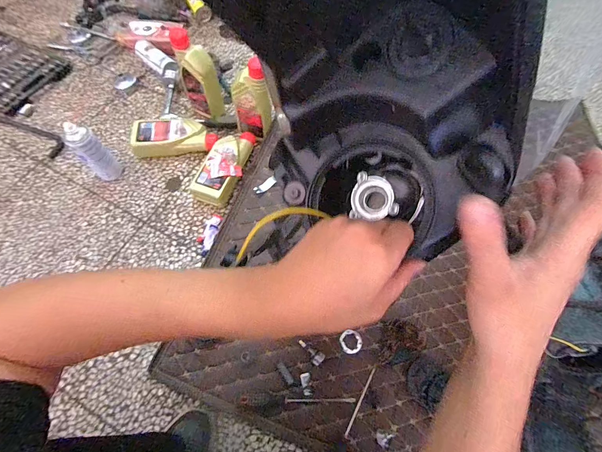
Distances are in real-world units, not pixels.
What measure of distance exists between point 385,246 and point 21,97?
1273 millimetres

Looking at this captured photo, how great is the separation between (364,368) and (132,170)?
82.9cm

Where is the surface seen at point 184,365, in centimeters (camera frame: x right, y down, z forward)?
(-25.7, 30.8, 63.6)

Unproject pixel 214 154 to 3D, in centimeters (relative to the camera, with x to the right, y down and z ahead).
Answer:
(-24.2, -19.7, 82.6)

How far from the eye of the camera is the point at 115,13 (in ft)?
3.824

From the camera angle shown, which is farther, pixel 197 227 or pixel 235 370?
pixel 197 227

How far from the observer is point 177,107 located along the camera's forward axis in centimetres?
96.3

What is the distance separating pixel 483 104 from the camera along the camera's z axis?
20.2 centimetres

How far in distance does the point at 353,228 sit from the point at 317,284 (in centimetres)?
4.8

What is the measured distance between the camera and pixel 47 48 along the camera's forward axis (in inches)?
41.31

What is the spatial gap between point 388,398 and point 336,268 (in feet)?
1.872

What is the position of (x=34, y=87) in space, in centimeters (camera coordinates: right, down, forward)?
(-86.3, -44.4, 97.3)

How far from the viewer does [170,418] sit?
60.6 cm

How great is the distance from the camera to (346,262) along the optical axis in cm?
20.0

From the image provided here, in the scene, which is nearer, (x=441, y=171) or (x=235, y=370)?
(x=441, y=171)

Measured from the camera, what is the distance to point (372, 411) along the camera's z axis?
613mm

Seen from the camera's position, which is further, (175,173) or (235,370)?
(175,173)

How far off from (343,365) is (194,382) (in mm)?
330

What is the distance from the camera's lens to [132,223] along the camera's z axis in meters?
0.794

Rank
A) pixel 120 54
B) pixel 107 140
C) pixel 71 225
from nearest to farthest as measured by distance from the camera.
pixel 71 225 → pixel 107 140 → pixel 120 54

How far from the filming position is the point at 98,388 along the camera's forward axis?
0.626 metres

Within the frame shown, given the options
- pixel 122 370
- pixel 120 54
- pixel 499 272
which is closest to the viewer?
pixel 499 272

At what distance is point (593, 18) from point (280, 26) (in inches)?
69.35
